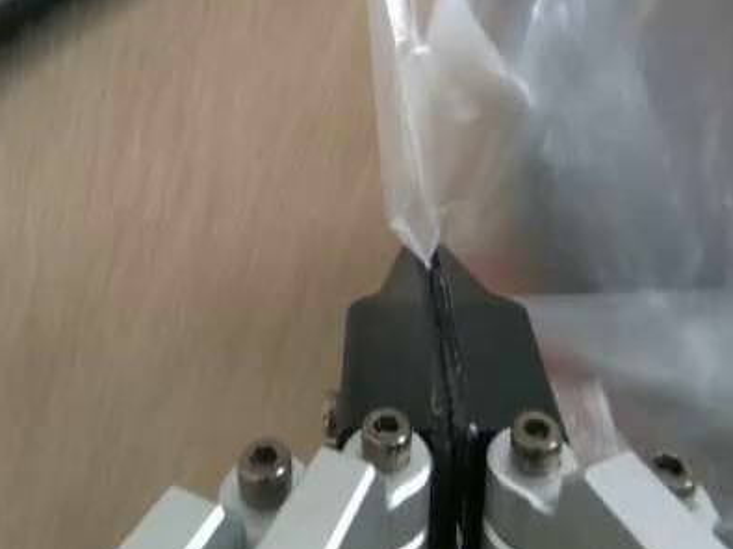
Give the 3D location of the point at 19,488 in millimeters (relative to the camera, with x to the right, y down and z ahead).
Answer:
(-213, 99, 369)

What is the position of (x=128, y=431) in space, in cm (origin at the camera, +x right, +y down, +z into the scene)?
(-14.7, 7.3, 37.4)

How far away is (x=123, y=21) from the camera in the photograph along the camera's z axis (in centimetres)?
44.1

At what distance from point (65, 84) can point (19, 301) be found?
0.121 metres

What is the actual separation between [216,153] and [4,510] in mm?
212

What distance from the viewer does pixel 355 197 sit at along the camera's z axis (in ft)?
1.308

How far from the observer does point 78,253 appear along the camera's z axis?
0.403 m

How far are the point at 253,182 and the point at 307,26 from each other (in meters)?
0.096

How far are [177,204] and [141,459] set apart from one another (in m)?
0.126

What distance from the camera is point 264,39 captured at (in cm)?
43.0

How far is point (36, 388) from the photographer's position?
0.383 metres

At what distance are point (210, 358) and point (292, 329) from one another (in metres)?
0.054

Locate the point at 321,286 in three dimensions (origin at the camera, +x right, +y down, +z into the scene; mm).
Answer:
(-28, 6, 386)

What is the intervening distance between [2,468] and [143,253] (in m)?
0.130

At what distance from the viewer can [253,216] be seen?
1.315 feet

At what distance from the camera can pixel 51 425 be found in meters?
0.377

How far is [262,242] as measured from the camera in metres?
0.396

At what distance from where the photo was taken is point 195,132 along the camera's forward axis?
1.372 feet
